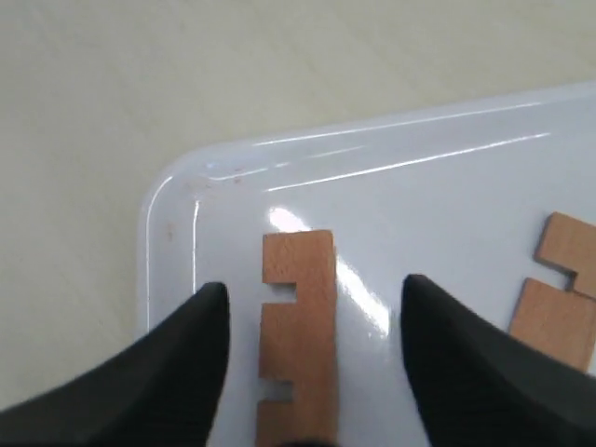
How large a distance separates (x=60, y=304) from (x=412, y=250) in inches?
5.39

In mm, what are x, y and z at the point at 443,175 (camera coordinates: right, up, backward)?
(57, 11, -178)

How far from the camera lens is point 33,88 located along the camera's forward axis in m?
0.218

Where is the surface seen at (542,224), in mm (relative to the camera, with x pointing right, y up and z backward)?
(89, -7, -168)

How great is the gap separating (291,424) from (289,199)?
0.262ft

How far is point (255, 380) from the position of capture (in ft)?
0.528

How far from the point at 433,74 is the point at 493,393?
0.155 metres

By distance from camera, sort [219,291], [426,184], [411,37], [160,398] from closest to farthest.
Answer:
[160,398]
[219,291]
[426,184]
[411,37]

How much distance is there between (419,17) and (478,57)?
0.032m

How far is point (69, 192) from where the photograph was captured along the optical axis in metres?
0.197

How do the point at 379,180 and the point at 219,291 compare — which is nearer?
the point at 219,291

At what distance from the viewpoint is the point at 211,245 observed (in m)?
0.179

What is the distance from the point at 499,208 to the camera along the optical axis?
0.563 ft

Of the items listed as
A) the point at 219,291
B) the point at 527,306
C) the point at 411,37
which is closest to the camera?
the point at 219,291

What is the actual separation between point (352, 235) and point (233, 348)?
6.0cm

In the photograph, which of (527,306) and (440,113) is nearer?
(527,306)

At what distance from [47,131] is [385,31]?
158 mm

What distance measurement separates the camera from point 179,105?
205 millimetres

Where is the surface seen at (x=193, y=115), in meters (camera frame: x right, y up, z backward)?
(-0.046, 0.039, -0.202)

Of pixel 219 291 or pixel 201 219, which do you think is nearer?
pixel 219 291

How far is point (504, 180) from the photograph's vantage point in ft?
0.574

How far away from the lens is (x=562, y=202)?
170 millimetres

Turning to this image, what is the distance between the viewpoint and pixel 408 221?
0.571 feet
